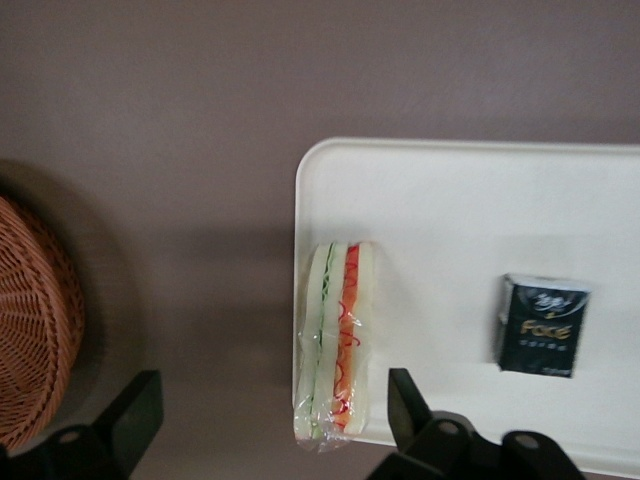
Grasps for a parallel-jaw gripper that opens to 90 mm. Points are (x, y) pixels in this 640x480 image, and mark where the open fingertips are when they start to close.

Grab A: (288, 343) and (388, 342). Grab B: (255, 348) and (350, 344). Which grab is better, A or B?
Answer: A

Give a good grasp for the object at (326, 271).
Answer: [[289, 338], [384, 347]]

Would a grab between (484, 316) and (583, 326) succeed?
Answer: Yes

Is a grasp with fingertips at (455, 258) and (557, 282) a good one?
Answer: No

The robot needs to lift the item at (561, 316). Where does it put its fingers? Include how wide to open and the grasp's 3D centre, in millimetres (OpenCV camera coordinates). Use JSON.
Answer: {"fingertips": [[473, 339], [584, 346]], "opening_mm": 83, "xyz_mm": [164, 79, 309]}

